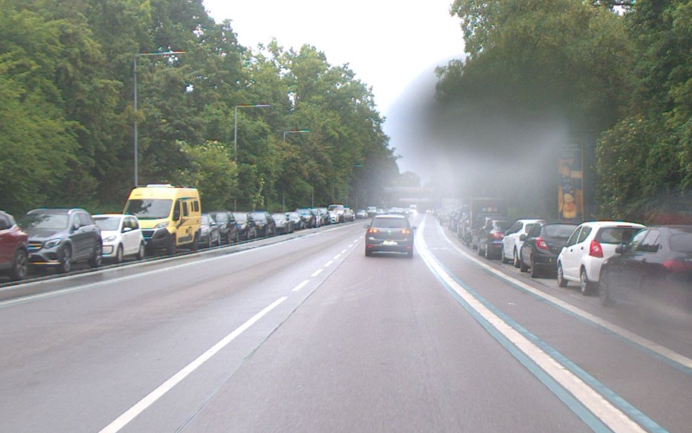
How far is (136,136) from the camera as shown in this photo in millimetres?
44953

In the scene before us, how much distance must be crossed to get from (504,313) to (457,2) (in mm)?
30840

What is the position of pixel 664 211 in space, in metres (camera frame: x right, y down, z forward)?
(13.56, -0.20, 41.36)

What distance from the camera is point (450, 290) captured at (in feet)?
66.8

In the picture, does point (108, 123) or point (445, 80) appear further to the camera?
point (445, 80)

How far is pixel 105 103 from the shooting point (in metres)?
38.2

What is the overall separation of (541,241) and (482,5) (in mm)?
22224

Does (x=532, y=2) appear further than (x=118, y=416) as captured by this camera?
Yes

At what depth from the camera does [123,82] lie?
4511 centimetres

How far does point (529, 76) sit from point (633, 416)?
3594cm

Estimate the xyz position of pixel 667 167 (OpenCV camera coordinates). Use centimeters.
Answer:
(1275, -185, 3852)

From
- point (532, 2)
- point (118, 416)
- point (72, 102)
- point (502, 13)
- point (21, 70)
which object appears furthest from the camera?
point (532, 2)

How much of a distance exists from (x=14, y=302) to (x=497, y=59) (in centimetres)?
2835

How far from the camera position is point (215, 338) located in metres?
12.1

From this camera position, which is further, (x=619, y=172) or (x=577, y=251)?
(x=619, y=172)

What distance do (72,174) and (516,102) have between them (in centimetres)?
1816

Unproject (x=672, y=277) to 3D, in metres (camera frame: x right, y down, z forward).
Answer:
(4.71, 0.84, 13.98)

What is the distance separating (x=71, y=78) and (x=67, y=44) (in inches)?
54.2

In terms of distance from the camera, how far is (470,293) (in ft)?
65.0

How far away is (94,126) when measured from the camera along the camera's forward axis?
38.3m

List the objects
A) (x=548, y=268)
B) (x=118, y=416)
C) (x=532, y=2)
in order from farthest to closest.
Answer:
(x=532, y=2) > (x=548, y=268) > (x=118, y=416)

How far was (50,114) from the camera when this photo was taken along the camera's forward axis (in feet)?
114

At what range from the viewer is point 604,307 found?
16928mm
